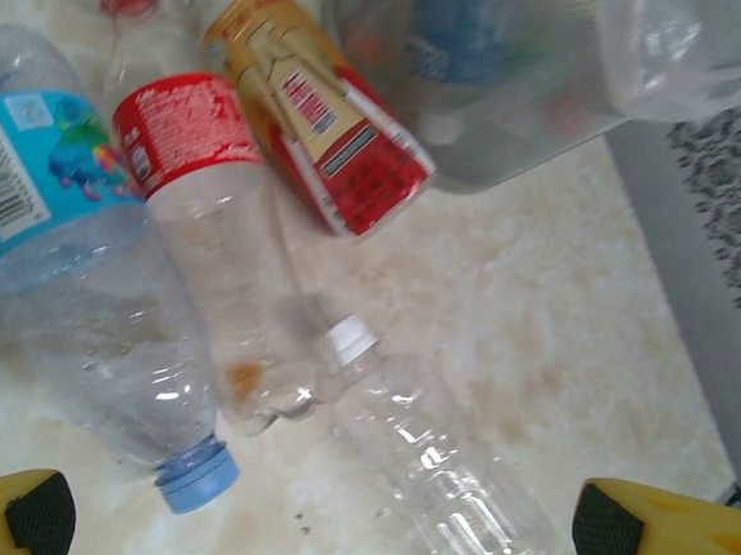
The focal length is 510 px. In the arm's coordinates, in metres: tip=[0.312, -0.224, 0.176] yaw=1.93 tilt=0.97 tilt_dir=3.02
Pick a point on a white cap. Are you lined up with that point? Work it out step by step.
White cap: at (351, 340)
Going straight down, the gripper lands at: (116, 501)
Error right in the picture ~ 0.098 m
Error up in the picture ~ 0.082 m
Picture right, in the arm's axes = (cos(yaw), sin(yaw)) = (cos(1.93), sin(1.93)) = (-0.352, 0.936)
Picture up, in the arm's axes = (-sin(yaw), cos(yaw)) = (-0.936, -0.352)
Move = error right * picture right + error up * picture up = 0.098 * (-0.352, 0.936) + 0.082 * (-0.936, -0.352) = (-0.111, 0.063) m
Goal = tip + move = (0.312, -0.224) + (-0.111, 0.063) = (0.201, -0.161) m
Distance to move = sqrt((-0.111)**2 + 0.063**2) = 0.128 m
Lined up (within 0.02 m)? 0.128 >= 0.02, so no
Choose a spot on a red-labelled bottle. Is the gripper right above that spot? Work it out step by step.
Red-labelled bottle: at (218, 257)
Going straight down, the gripper lands at: (116, 501)
Error right in the picture ~ 0.036 m
Error up in the picture ~ 0.127 m
Picture right, in the arm's axes = (cos(yaw), sin(yaw)) = (cos(1.93), sin(1.93)) = (-0.352, 0.936)
Picture up, in the arm's axes = (-sin(yaw), cos(yaw)) = (-0.936, -0.352)
Move = error right * picture right + error up * picture up = 0.036 * (-0.352, 0.936) + 0.127 * (-0.936, -0.352) = (-0.132, -0.011) m
Goal = tip + move = (0.312, -0.224) + (-0.132, -0.011) = (0.180, -0.235) m
Distance to move = sqrt((-0.132)**2 + (-0.011)**2) = 0.132 m
Lined up (within 0.02 m)? 0.132 >= 0.02, so no
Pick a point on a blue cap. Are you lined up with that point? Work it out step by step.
Blue cap: at (196, 475)
Going straight down, the gripper lands at: (116, 501)
Error right in the picture ~ 0.019 m
Error up in the picture ~ 0.010 m
Picture right, in the arm's axes = (cos(yaw), sin(yaw)) = (cos(1.93), sin(1.93)) = (-0.352, 0.936)
Picture up, in the arm's axes = (-sin(yaw), cos(yaw)) = (-0.936, -0.352)
Move = error right * picture right + error up * picture up = 0.019 * (-0.352, 0.936) + 0.010 * (-0.936, -0.352) = (-0.016, 0.014) m
Goal = tip + move = (0.312, -0.224) + (-0.016, 0.014) = (0.296, -0.210) m
Distance to move = sqrt((-0.016)**2 + 0.014**2) = 0.021 m
Lined up (within 0.02 m)? 0.021 >= 0.02, so no
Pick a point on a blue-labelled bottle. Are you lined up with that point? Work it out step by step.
Blue-labelled bottle: at (58, 220)
Going straight down, the gripper lands at: (116, 501)
Error right in the picture ~ -0.047 m
Error up in the picture ~ 0.090 m
Picture right, in the arm's axes = (cos(yaw), sin(yaw)) = (cos(1.93), sin(1.93)) = (-0.352, 0.936)
Picture up, in the arm's axes = (-sin(yaw), cos(yaw)) = (-0.936, -0.352)
Move = error right * picture right + error up * picture up = -0.047 * (-0.352, 0.936) + 0.090 * (-0.936, -0.352) = (-0.068, -0.076) m
Goal = tip + move = (0.312, -0.224) + (-0.068, -0.076) = (0.244, -0.300) m
Distance to move = sqrt((-0.068)**2 + (-0.076)**2) = 0.102 m
Lined up (within 0.02 m)? 0.102 >= 0.02, so no
